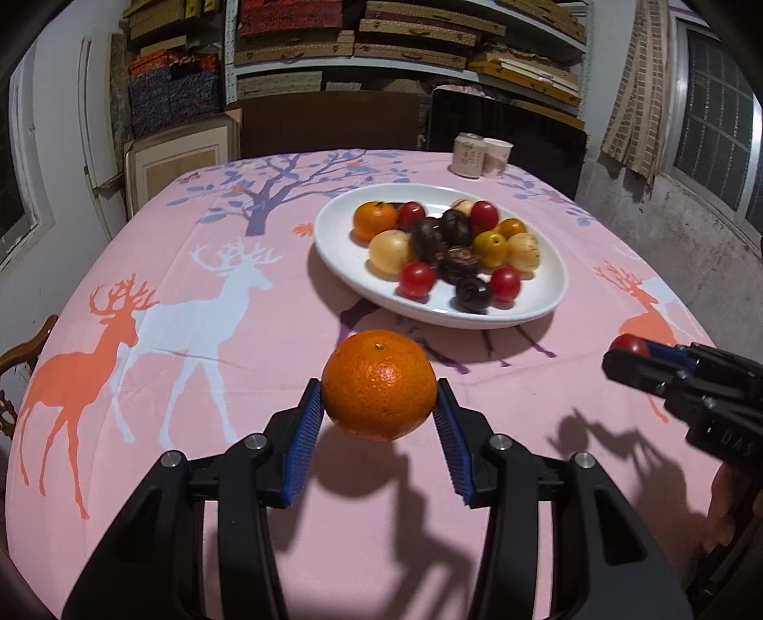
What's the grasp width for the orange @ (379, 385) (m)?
Approx. 0.043 m
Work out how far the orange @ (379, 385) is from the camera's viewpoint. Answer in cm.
Approx. 9.9 cm
